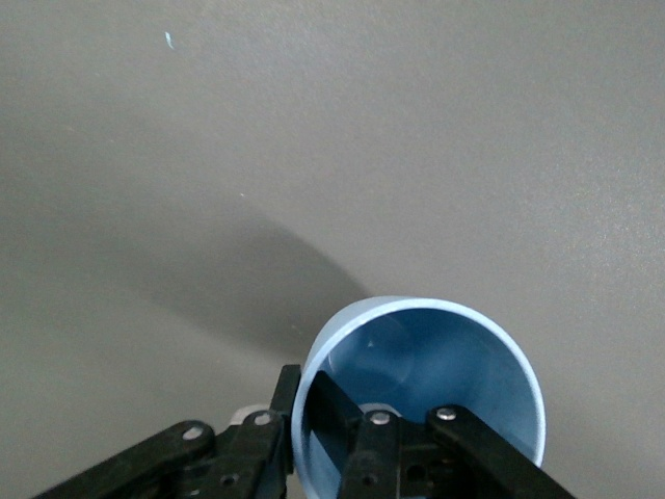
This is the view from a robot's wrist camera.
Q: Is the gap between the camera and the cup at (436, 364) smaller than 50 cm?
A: Yes.
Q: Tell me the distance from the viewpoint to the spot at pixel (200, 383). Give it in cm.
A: 26 cm.
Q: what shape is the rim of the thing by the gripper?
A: round, like a circle
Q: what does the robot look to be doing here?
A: It seems to be gripping a light blue cup by its wall, with some of the gripper inside the cup.
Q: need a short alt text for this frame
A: Black gripper at the wall of a light blue cup over a plain grey surface.
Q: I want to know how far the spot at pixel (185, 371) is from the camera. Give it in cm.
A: 26 cm.
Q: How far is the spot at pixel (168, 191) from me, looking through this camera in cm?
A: 24 cm.
